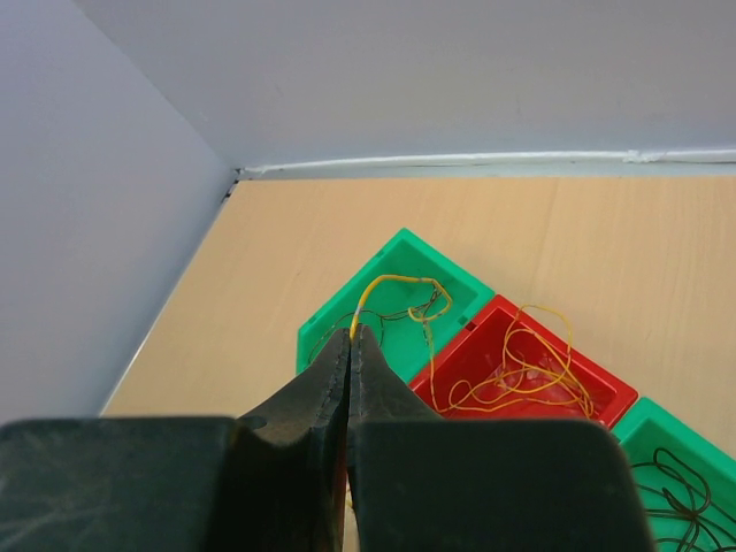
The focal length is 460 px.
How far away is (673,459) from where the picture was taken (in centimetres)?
28.2

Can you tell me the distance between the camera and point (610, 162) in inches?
18.80

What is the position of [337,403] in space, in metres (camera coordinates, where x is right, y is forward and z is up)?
(-0.006, 0.086, -0.023)

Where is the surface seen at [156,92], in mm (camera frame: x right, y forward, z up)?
(-320, 676, 280)

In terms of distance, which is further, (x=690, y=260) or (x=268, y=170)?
(x=268, y=170)

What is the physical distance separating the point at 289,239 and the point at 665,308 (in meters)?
0.44

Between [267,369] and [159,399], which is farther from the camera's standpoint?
[159,399]

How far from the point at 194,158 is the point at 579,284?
61.6cm

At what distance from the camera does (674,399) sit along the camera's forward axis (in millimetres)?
336

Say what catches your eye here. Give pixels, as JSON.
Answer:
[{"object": "yellow cable", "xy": [384, 277]}]

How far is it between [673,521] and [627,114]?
0.35 m

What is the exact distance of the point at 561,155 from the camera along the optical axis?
19.76 inches

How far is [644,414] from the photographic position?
27.0 centimetres

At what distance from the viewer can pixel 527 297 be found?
1.412 feet

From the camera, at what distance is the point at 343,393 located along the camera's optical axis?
0.300ft

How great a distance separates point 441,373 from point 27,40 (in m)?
0.62

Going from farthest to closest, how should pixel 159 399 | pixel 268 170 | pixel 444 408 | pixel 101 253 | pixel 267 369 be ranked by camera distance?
pixel 268 170 > pixel 101 253 > pixel 159 399 > pixel 267 369 > pixel 444 408

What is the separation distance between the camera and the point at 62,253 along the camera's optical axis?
596 mm
